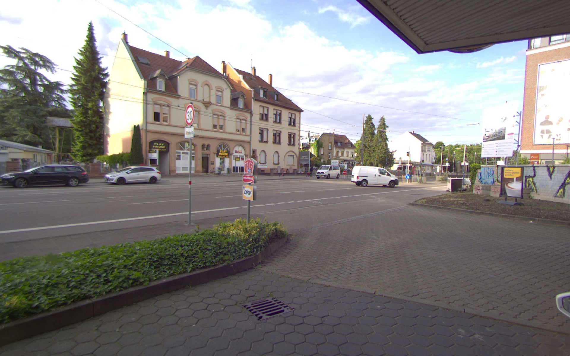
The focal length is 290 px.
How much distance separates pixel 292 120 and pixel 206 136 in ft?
61.5

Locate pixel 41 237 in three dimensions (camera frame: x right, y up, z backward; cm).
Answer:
(-534, -120, -635)

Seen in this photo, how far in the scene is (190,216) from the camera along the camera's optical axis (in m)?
9.95

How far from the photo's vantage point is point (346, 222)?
9131 mm

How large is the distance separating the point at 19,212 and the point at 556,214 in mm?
16558

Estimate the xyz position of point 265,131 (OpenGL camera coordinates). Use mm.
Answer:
(-3502, 7588, -47474)

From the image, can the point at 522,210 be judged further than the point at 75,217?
Yes

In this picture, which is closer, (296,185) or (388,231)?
(388,231)

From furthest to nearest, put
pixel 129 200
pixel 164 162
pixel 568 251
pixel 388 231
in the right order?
pixel 164 162 → pixel 129 200 → pixel 388 231 → pixel 568 251

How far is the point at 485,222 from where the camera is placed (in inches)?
338

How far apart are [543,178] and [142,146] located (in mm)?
34423

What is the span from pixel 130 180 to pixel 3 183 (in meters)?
7.82

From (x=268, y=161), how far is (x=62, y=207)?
38187 millimetres

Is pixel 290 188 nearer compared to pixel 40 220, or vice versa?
pixel 40 220

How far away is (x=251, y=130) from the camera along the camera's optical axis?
4485 centimetres

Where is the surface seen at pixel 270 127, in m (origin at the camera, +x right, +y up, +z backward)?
(-2.66, 8.38, -48.09)

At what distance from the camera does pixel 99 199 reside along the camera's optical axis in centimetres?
1269

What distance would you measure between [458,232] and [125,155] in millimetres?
32965

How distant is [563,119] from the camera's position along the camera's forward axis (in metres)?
30.4

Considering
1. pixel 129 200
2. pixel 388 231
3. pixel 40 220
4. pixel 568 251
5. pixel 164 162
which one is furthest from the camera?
pixel 164 162

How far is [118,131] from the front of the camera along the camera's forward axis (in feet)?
120

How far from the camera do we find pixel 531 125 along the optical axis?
32409 millimetres

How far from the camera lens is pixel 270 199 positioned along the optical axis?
1467cm
